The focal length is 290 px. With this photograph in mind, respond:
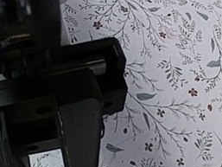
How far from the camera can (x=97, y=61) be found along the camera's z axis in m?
0.142

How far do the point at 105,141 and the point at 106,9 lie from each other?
0.268 metres

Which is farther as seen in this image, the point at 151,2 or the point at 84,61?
the point at 151,2

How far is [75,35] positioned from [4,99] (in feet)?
1.296

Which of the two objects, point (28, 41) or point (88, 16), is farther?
point (88, 16)

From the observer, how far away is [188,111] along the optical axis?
47.6cm

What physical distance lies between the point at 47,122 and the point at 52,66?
3.2 centimetres

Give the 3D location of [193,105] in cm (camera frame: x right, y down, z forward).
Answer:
(14.0, 3.6, 48.4)

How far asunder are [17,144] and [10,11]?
97 mm

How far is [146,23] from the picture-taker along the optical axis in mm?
563

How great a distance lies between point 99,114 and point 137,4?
0.496 m

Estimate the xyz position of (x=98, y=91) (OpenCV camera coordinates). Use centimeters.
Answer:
(-0.5, 0.3, 13.1)

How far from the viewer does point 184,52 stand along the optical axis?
1.789ft

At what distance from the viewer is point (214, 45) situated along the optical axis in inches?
22.72

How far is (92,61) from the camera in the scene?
0.464 ft

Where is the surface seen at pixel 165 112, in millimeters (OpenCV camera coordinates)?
(87, 46, 463)

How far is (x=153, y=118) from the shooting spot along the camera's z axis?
1.483ft

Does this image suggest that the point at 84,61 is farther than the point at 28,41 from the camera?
Yes

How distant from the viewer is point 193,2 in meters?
0.639

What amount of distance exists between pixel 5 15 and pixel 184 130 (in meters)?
0.428

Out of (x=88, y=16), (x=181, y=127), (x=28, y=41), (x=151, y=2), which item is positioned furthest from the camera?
(x=151, y=2)

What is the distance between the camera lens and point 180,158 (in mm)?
427

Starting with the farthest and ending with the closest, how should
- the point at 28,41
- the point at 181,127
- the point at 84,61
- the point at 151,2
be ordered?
the point at 151,2 → the point at 181,127 → the point at 84,61 → the point at 28,41
